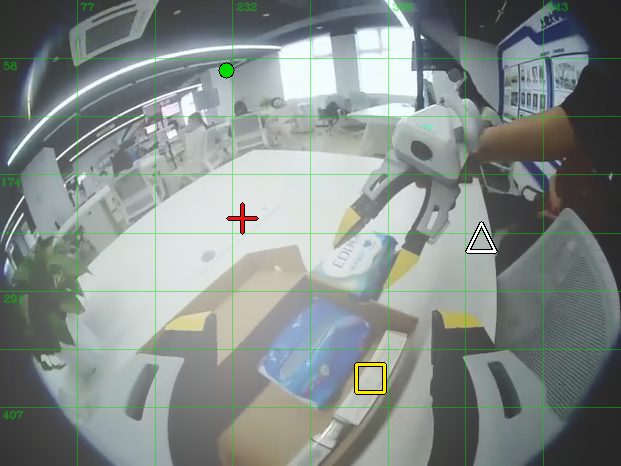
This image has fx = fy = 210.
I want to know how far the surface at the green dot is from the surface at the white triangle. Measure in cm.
roughly 733.2 centimetres
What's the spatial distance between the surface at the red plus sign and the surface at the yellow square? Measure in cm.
I get 49.5 centimetres.
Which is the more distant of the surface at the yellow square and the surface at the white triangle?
The surface at the white triangle, I'd say.
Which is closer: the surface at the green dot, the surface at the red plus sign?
It's the surface at the red plus sign.
